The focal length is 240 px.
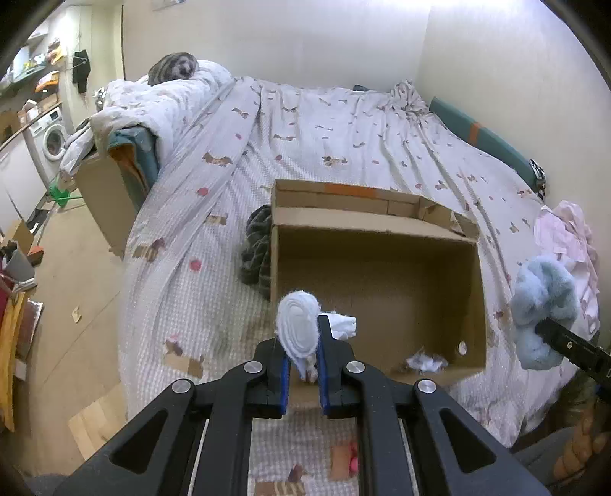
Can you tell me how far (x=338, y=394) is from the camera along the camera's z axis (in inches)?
2.57

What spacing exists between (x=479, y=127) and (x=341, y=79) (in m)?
0.975

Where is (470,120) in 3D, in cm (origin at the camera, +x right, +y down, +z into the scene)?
(96.2, -80.2, 91.6)

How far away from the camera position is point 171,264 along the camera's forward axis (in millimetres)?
357

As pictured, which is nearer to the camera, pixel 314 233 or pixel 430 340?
pixel 314 233

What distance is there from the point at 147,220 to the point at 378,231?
0.432 meters

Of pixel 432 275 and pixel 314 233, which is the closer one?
pixel 314 233

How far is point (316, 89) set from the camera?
46.01 inches

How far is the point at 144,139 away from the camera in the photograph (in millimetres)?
351

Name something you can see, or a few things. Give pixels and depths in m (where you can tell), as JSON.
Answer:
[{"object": "dark striped garment", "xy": [258, 248], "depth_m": 0.344}, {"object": "open cardboard box", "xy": [374, 229], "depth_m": 0.252}, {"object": "white rolled sock", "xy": [298, 324], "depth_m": 0.084}, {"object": "toy", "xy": [542, 305]}]

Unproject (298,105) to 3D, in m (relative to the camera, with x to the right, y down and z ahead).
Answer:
(-0.020, -0.683, 0.878)

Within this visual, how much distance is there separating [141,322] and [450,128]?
65.56 inches

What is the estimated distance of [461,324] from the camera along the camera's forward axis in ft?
0.955

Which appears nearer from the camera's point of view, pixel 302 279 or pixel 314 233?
pixel 314 233

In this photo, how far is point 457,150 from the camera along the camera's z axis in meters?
0.904

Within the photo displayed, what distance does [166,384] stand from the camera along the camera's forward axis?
244 millimetres

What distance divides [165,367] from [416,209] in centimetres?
51.7

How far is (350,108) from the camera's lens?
1039 millimetres
